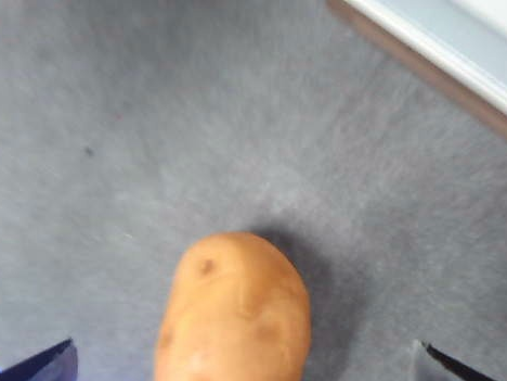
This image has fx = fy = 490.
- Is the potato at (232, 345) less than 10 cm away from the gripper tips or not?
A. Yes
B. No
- A.
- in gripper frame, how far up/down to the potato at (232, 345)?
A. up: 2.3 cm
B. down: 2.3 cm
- B.
